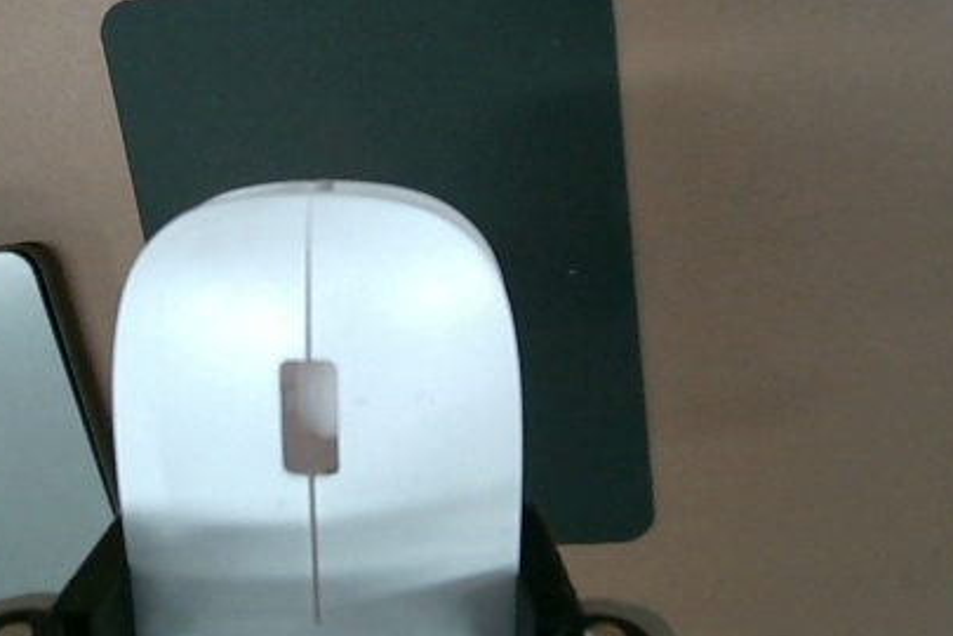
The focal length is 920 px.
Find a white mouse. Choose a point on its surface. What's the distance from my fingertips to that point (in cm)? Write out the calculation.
Where the fingertips would meet: at (331, 576), depth ≈ 16.4 cm
White mouse: at (321, 392), depth ≈ 12.3 cm
Ahead = object depth − fingertip depth = 12.3 − 16.4 = -4.1 cm
Right of the fingertips ≈ 0.1 cm
Down from the fingertips ≈ -4.1 cm
Total distance = √(ahead² + right² + down²) = √((-4.1)² + 0.1² + (-4.1)²) = 5.8 cm
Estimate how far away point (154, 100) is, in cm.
30.2
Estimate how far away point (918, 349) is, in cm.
29.4
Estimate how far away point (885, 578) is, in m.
0.316
